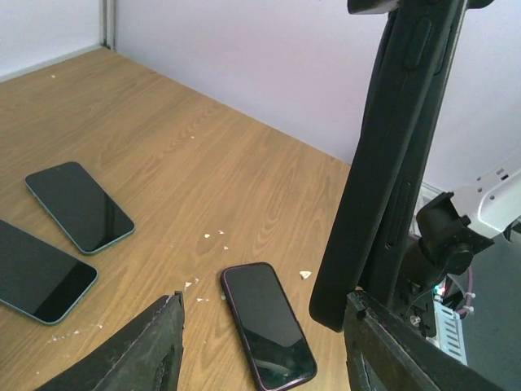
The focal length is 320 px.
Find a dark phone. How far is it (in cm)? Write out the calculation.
Position in the image: (44, 281)
Opposite edges: (17, 309), (50, 246)
Span in the image = √((50 − 17)² + (309 − 246)²) = 71 px
Real span ≈ 7.1 cm
Distance from the camera = focal length × real span ÷ span in the image = 320 × 7.1 ÷ 71 = 32.0 cm
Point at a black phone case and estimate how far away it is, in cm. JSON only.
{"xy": [238, 323], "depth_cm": 36.4}
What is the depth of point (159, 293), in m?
0.368
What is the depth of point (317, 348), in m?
0.384
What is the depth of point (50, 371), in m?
0.286
